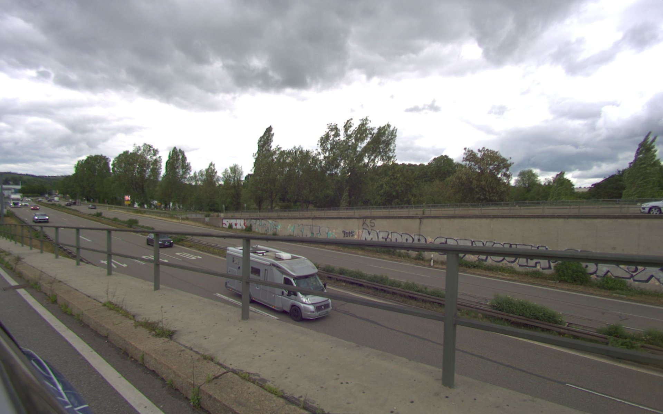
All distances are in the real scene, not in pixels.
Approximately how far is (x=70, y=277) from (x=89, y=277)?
556 millimetres

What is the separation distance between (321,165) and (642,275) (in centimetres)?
4449

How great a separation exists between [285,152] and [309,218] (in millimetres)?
19552

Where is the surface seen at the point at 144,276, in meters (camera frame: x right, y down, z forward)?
(-13.63, 5.15, 25.84)

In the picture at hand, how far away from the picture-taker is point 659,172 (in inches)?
1255

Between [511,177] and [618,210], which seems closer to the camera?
[618,210]

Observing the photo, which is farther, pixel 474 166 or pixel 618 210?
pixel 474 166

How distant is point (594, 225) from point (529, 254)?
201 inches

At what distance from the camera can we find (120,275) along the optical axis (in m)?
25.7

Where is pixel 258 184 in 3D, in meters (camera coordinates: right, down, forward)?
(-13.30, -3.97, 66.98)

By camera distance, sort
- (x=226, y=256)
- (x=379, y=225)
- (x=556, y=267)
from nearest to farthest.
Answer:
(x=226, y=256), (x=556, y=267), (x=379, y=225)

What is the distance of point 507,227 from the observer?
30696 millimetres

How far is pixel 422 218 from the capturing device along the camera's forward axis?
36038 mm

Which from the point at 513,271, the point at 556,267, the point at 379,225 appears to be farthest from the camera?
the point at 379,225

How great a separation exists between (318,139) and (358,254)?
96.9 ft

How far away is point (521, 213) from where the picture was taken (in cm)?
3576

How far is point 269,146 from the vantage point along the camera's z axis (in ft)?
258

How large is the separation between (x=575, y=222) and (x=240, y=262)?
25957 mm

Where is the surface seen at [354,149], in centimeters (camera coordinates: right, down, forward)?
(462, -908, 5676)

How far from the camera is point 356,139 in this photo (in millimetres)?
58847

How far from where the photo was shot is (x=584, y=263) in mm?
27052

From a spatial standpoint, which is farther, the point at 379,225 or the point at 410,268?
the point at 379,225

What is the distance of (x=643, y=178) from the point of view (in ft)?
108
